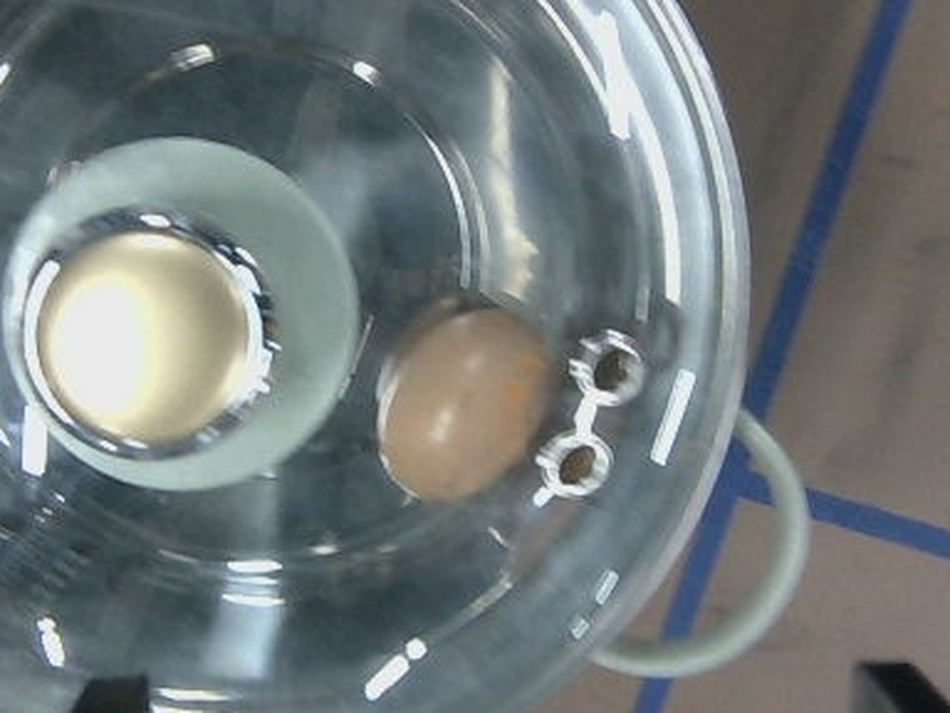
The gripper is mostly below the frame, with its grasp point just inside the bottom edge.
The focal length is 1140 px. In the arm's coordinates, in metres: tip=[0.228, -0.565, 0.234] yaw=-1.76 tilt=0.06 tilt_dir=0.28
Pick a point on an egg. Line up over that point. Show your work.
Egg: at (463, 394)
Spot straight below the gripper: (468, 459)
Offset right in the image ≈ -0.001 m
Offset up in the image ≈ 0.018 m
Image right, in the arm's axes = (cos(yaw), sin(yaw)) = (cos(-1.76), sin(-1.76)) = (-0.188, -0.982)
Image up, in the arm's axes = (-sin(yaw), cos(yaw)) = (0.982, -0.188)
Move = offset right × image right + offset up × image up = -0.001 × (-0.188, -0.982) + 0.018 × (0.982, -0.188) = (0.018, -0.002) m
Target = tip + move = (0.228, -0.565) + (0.018, -0.002) = (0.246, -0.567) m
Length of the move = √(0.018² + (-0.002)²) = 0.018 m
Lined up before the move (within 0.02 m)? 0.018 < 0.02, so yes
